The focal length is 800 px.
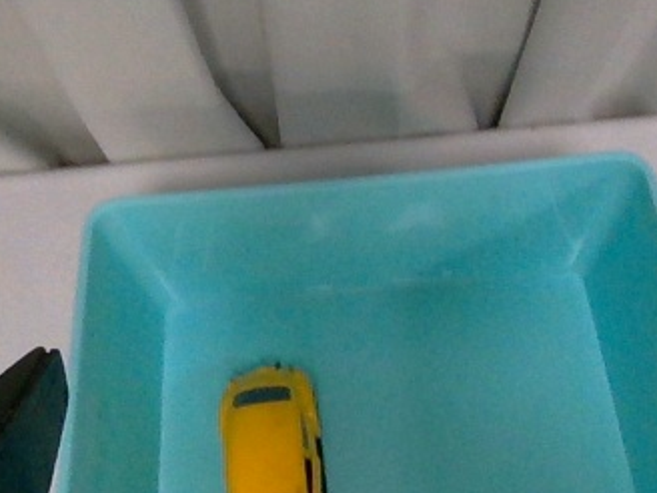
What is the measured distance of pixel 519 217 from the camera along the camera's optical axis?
1.191 ft

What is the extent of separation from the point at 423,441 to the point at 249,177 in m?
0.173

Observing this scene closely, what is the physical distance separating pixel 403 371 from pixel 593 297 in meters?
0.101

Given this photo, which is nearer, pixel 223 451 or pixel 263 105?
pixel 223 451

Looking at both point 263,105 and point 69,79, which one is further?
point 263,105

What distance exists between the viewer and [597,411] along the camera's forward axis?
38.8 centimetres

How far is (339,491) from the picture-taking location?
0.376 meters

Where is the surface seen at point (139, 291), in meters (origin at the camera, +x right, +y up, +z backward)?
(-0.089, -0.021, -0.374)

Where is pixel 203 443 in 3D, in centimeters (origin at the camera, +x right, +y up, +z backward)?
(-6.0, -9.3, -38.7)

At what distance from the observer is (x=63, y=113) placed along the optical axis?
0.406 meters

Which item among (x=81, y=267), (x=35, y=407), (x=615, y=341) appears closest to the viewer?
(x=35, y=407)

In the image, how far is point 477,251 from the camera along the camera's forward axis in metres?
0.390

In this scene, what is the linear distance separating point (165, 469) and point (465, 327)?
0.161 metres

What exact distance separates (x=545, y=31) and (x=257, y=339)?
0.206 metres

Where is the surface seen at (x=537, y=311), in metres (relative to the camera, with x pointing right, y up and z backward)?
(0.105, -0.032, -0.410)

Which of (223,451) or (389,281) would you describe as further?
(389,281)

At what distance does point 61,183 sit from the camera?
1.499ft

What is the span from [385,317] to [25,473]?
0.329m

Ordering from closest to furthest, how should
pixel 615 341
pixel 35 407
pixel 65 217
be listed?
pixel 35 407
pixel 615 341
pixel 65 217

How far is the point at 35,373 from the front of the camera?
0.300 ft

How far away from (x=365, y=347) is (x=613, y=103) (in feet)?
0.650

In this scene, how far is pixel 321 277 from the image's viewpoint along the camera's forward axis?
1.315 feet

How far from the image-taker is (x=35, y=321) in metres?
0.423
